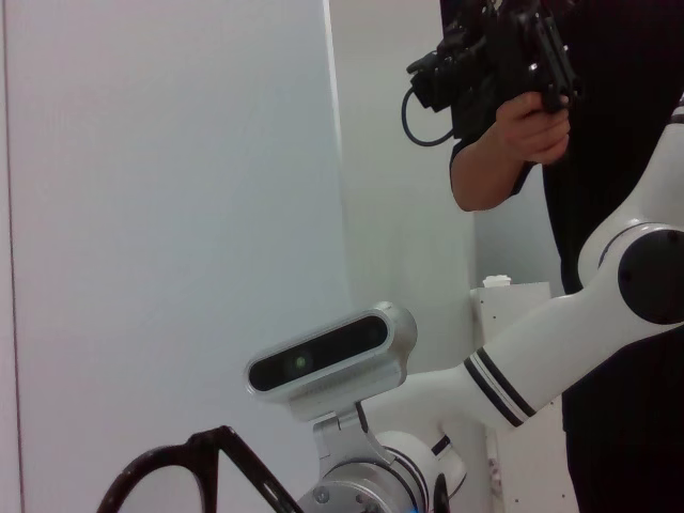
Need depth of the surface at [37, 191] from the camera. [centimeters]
About 79.9 centimeters.
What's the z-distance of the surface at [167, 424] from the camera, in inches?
About 29.7 inches.
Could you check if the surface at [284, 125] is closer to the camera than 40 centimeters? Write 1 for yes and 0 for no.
0
